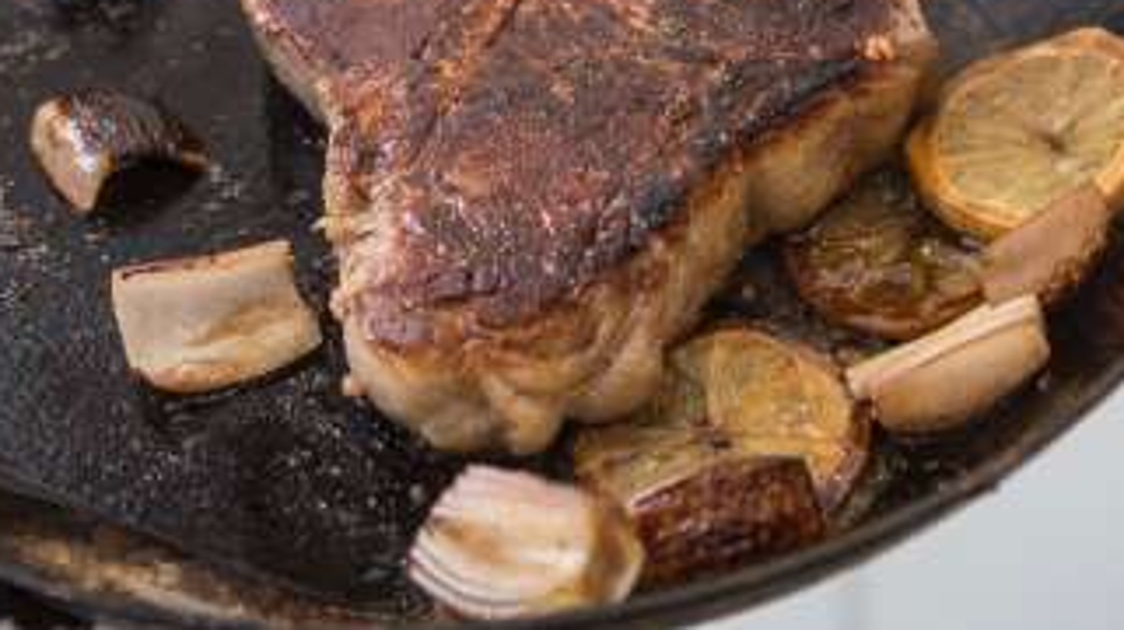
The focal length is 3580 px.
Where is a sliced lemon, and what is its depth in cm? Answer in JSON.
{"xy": [730, 418], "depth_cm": 71.8}
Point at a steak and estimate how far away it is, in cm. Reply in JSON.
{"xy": [572, 85], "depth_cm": 77.0}
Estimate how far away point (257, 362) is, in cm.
72.7
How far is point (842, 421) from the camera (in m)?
0.705
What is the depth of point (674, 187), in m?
0.737
